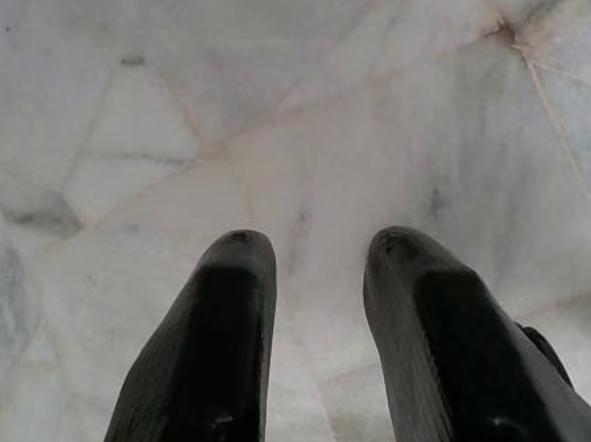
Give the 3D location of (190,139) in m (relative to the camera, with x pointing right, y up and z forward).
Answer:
(-0.138, 0.106, 0.712)

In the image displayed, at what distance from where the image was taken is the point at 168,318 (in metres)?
0.07

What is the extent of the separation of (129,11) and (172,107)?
0.15m

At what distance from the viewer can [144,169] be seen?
2.375 ft

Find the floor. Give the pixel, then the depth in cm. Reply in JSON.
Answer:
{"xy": [116, 50], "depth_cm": 73.3}

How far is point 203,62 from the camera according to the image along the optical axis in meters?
0.71

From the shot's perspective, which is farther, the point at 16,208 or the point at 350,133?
the point at 16,208

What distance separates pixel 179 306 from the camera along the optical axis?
7.2 centimetres

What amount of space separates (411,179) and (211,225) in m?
0.26

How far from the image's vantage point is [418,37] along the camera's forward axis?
0.66 m

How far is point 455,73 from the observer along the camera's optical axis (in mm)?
654

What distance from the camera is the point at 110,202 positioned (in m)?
0.73

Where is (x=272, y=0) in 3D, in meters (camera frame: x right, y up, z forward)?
(-0.030, 0.281, 0.691)

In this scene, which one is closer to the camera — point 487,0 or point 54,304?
point 487,0

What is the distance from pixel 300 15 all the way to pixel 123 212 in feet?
1.14

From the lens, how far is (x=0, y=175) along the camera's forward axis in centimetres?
77.4

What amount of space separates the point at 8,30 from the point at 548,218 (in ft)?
2.56
